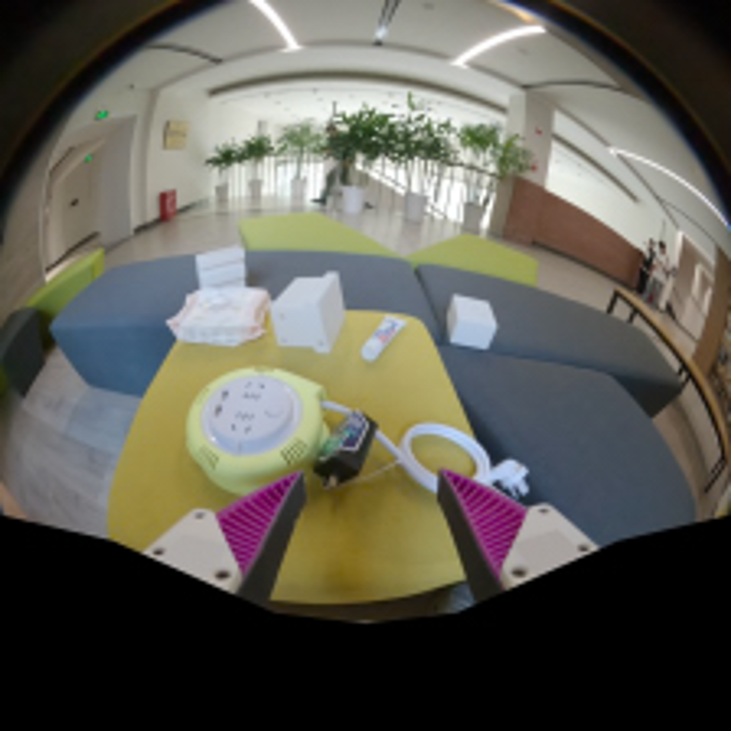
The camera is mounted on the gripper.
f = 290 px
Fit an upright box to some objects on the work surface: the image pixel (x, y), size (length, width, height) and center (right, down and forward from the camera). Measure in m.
1. black power adapter: [347, 445]; [0.062, 0.038, 0.048]; [-0.017, 0.079, 0.248] m

